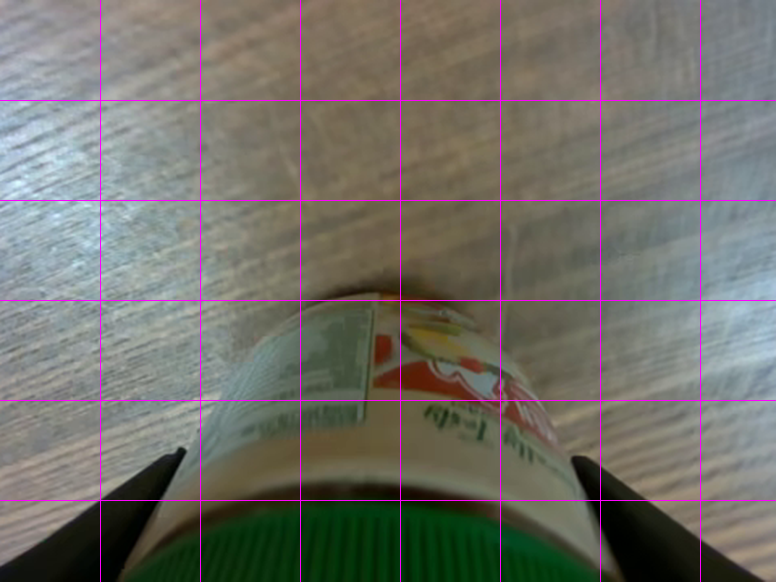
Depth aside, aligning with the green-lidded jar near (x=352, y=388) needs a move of zero centimetres to the left and three centimetres up.
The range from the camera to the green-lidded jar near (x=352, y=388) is eight centimetres.
